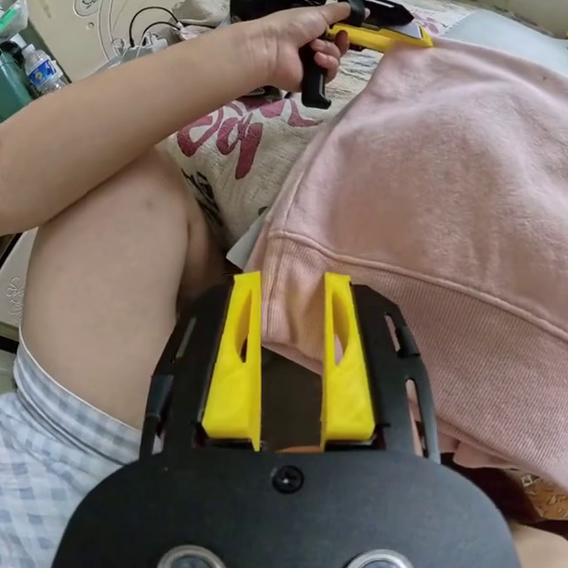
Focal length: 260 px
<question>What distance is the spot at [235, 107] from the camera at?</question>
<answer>379 millimetres</answer>
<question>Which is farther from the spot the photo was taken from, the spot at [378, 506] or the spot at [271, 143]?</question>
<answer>The spot at [271, 143]</answer>
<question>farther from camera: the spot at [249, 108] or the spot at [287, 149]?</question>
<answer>The spot at [249, 108]</answer>
